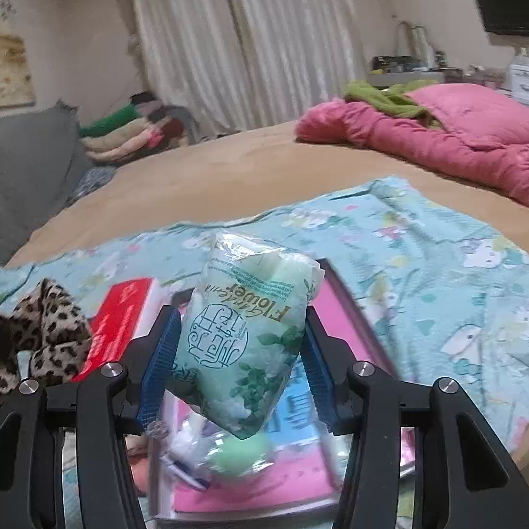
Along the viewing direction, how far away is the green tissue pack? Report lengths in centimetres.
Answer:
10.2 centimetres.
Determine the physical width of the green tissue pack. Report lengths in centimetres.
Answer:
4.6 centimetres.
